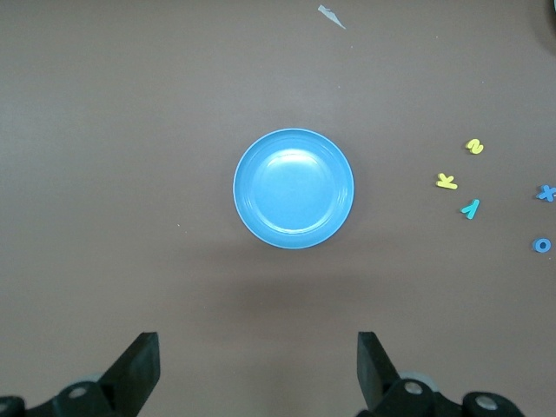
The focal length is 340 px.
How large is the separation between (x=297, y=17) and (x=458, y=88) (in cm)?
28.3

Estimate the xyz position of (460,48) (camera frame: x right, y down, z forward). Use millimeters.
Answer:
(288, -262, 533)

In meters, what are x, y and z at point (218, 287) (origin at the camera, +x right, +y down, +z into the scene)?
(-0.111, 0.136, 0.603)

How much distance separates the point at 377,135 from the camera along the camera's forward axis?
0.56 metres

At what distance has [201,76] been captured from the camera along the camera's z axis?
1.819ft

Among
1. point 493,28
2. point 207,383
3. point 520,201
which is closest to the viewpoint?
point 493,28

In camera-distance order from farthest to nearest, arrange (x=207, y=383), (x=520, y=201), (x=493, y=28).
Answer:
(x=207, y=383) > (x=520, y=201) > (x=493, y=28)

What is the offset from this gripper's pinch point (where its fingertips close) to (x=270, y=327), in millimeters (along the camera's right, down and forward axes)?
(-8, 147, 445)

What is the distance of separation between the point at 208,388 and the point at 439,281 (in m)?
0.47

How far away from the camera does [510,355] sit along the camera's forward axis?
59.9 centimetres

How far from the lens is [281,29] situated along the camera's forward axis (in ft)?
1.77

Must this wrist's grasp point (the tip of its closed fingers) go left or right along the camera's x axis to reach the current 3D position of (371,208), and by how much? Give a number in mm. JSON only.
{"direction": "right", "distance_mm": 165}

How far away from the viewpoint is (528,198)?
22.12 inches

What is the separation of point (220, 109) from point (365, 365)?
50.3 centimetres

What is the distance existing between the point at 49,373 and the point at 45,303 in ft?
0.46

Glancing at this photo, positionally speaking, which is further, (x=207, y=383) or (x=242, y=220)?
(x=207, y=383)

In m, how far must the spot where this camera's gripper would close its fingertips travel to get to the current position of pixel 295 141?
0.43

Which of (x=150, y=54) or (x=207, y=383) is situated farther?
(x=207, y=383)

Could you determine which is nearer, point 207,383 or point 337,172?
point 337,172

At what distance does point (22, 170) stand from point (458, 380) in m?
0.87

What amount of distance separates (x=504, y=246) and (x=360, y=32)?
433 millimetres

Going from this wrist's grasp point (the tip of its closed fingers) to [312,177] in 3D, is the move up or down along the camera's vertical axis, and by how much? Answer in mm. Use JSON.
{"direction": "up", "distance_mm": 120}

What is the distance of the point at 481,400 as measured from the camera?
0.316 feet

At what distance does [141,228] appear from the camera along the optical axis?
594mm

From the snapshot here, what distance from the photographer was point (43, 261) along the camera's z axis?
610 mm

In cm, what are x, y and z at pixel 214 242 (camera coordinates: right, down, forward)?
(-11.7, 5.4, 59.3)

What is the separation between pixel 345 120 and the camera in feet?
1.82
